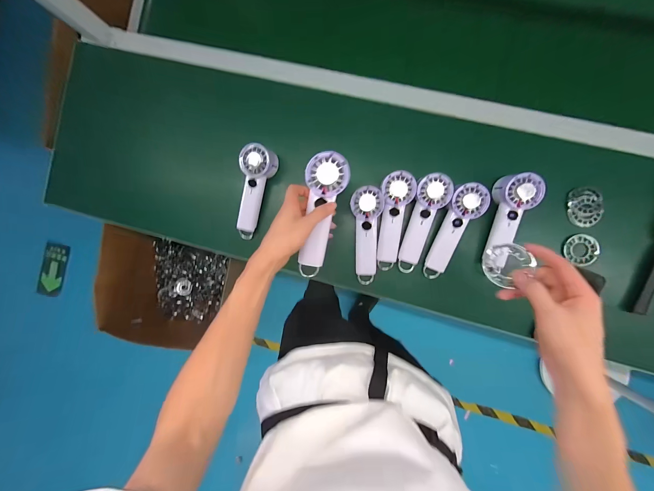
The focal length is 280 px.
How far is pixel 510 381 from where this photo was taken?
1.924ft

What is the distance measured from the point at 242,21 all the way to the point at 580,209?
2.847 ft

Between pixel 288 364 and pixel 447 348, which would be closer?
pixel 288 364

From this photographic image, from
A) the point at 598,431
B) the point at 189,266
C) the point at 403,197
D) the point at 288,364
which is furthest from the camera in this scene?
the point at 189,266

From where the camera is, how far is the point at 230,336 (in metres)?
0.353

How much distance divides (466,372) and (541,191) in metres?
0.420

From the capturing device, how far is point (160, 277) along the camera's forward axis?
1.254 meters

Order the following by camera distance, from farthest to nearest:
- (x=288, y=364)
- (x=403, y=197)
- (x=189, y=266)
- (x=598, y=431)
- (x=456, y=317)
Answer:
(x=189, y=266)
(x=456, y=317)
(x=403, y=197)
(x=288, y=364)
(x=598, y=431)

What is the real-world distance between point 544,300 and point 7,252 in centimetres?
241.1

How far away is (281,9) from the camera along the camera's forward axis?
68.8 cm

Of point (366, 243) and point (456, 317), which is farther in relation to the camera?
point (456, 317)

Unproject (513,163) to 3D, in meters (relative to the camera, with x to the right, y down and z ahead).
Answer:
(0.406, -0.178, 0.616)

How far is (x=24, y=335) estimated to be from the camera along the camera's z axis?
182.4cm

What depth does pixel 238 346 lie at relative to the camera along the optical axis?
1.169 feet

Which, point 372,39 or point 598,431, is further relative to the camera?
point 372,39

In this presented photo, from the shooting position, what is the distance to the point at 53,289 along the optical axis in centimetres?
166.7

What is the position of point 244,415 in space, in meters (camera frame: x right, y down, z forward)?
(-0.182, 0.376, 0.624)

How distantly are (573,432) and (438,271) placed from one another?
0.308 metres

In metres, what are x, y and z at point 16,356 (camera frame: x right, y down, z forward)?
(-2.042, 0.730, 1.840)

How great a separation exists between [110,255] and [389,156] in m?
0.999

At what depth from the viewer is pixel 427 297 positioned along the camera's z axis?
0.717 metres

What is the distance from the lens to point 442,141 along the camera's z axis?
27.55 inches

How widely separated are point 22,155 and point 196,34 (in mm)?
1429
